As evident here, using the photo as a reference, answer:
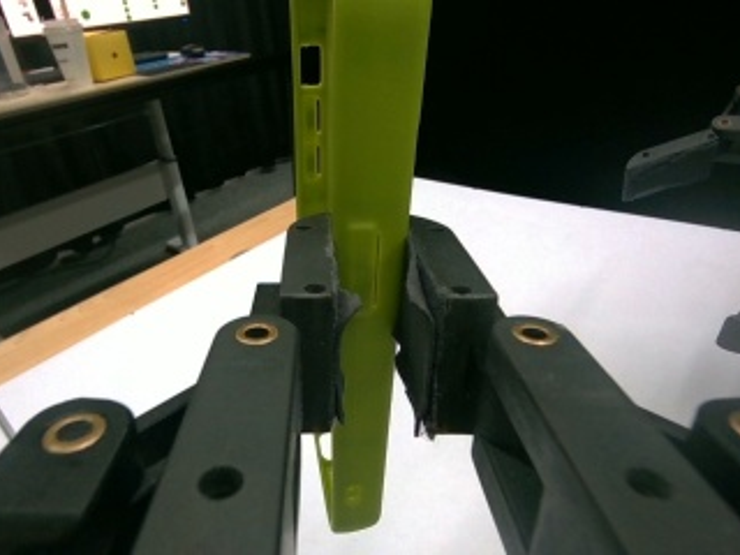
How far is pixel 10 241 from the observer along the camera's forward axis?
1444mm

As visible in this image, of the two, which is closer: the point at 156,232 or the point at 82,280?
the point at 82,280

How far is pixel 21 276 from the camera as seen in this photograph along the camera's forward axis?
1818 mm

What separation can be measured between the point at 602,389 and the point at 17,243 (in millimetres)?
1794

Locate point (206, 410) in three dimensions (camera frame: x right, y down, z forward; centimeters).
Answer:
(-2.0, 1.6, 5.9)

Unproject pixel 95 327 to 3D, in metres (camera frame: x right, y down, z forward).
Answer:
(-0.255, 0.046, 0.447)

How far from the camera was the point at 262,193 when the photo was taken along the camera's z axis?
2.385 m

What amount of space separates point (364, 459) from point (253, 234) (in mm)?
491

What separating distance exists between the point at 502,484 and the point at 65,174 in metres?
1.894

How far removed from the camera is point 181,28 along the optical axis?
1.956 metres

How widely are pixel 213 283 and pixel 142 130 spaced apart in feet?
5.260

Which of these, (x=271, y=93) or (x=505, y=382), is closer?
(x=505, y=382)

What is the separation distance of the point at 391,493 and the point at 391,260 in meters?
0.207

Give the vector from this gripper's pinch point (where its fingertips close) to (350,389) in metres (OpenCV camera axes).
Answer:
(-0.006, 0.025, 0.009)

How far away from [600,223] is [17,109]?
3.464 ft

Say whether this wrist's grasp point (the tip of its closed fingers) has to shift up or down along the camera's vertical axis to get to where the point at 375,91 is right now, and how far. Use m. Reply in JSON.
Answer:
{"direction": "up", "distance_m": 0.032}

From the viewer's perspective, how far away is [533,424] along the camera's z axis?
0.063 meters

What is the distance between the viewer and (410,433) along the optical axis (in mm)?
307

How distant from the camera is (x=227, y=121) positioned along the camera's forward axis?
234.6 cm

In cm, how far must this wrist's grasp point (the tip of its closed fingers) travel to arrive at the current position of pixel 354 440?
4.6

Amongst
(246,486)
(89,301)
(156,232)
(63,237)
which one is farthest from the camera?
(156,232)

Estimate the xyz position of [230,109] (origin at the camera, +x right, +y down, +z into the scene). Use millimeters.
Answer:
(-666, -797, 2336)

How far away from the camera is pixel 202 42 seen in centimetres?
205.0

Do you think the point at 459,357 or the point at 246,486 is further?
the point at 459,357

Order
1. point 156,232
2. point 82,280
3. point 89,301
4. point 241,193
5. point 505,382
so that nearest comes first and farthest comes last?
1. point 505,382
2. point 89,301
3. point 82,280
4. point 156,232
5. point 241,193

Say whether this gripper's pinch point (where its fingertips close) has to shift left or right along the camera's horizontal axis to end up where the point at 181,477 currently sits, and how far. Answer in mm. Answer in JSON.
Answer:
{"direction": "left", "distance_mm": 20}

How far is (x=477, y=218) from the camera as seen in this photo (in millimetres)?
558
